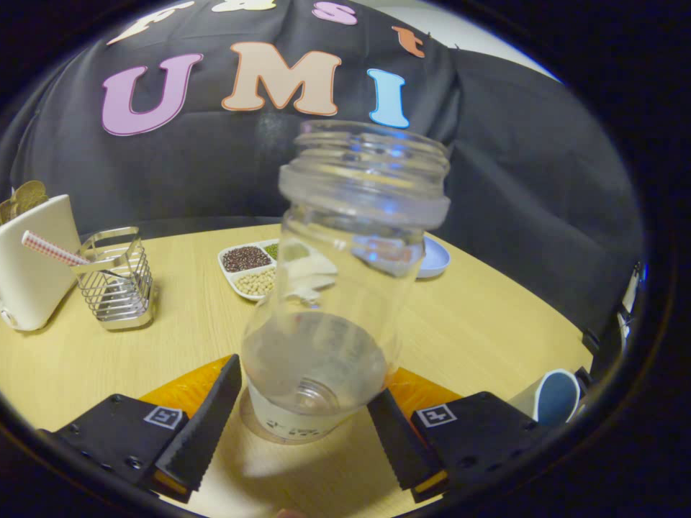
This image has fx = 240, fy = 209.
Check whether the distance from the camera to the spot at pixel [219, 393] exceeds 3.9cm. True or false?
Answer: true
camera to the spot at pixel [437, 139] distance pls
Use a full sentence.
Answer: The estimated depth of the spot at pixel [437, 139] from the camera is 82.2cm.
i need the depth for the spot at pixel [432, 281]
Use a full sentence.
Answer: From where the picture was taken, the spot at pixel [432, 281] is about 38.6cm away.
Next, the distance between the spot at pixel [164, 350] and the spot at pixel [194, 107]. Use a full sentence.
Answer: The distance from the spot at pixel [164, 350] to the spot at pixel [194, 107] is 62.1cm.
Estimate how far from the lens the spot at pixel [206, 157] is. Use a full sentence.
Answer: The camera sees the spot at pixel [206, 157] at a depth of 46.4cm.
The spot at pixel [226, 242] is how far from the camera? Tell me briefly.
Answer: The spot at pixel [226, 242] sits 36.1cm from the camera.
